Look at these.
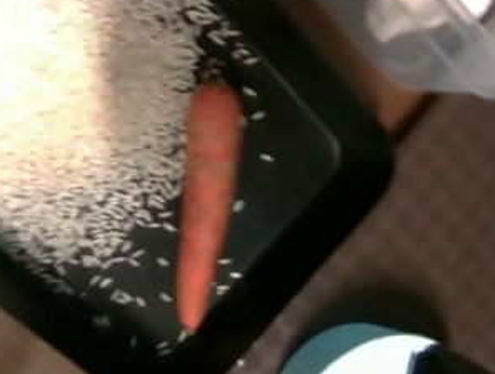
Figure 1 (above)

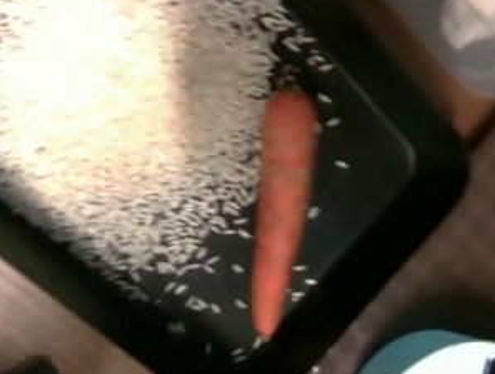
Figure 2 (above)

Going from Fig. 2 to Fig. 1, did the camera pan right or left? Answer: right
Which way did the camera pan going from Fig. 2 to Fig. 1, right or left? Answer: right
